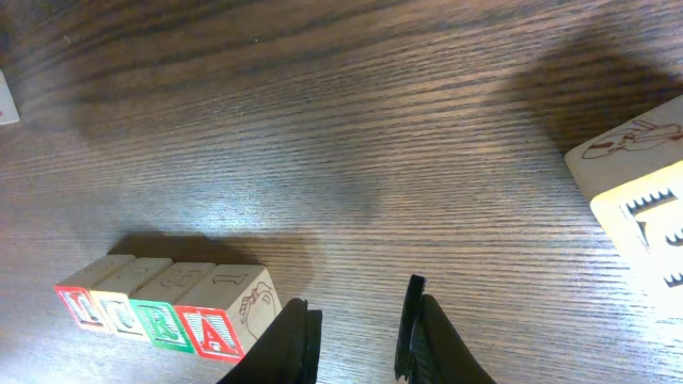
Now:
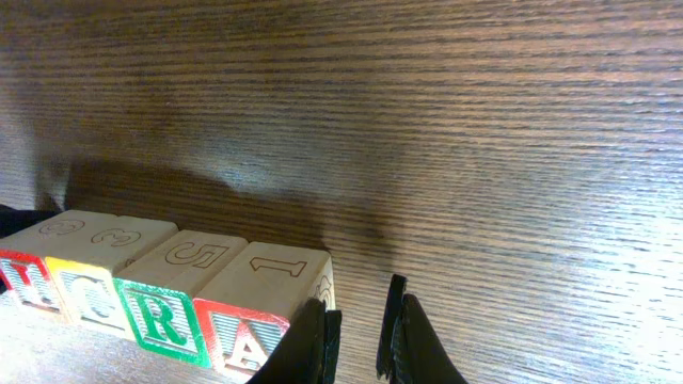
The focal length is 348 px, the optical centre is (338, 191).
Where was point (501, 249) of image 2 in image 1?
[352, 241]
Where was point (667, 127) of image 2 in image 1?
[407, 151]
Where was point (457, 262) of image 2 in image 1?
[332, 254]
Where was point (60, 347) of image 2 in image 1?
[113, 358]
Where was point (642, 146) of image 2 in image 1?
[400, 164]
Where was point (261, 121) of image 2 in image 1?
[195, 177]
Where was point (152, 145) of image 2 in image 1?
[139, 201]
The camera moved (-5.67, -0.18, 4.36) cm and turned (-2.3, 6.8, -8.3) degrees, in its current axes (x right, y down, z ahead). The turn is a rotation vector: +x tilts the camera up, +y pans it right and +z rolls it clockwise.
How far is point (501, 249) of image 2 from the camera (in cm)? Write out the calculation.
Same point in image 1: (352, 241)
Lens distortion: small
Corrected for the turn = (352, 241) rotated by (2.3, -6.8, 8.3) degrees = (304, 225)
Parallax in x = 304 − 501 = -197 px
Pixels from centre = 304 − 338 = -34 px
Depth = (focal length × move right − pixels from centre × move ahead) / parallax = (348 × (-5.67) − (-34) × 4.36) / (-197) = (-1973.16 − (-148.24)) / (-197) = -1824.92 / (-197) = 9.3 cm
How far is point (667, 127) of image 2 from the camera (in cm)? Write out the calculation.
Same point in image 1: (407, 151)
Lens distortion: small
Corrected for the turn = (407, 151) rotated by (2.3, -6.8, 8.3) degrees = (371, 145)
Parallax in x = 371 − 667 = -296 px
Pixels from centre = 371 − 338 = 33 px
Depth = (focal length × move right − pixels from centre × move ahead) / parallax = (348 × (-5.67) − 33 × 4.36) / (-296) = (-1973.16 − 143.88) / (-296) = -2117.04 / (-296) = 7.2 cm
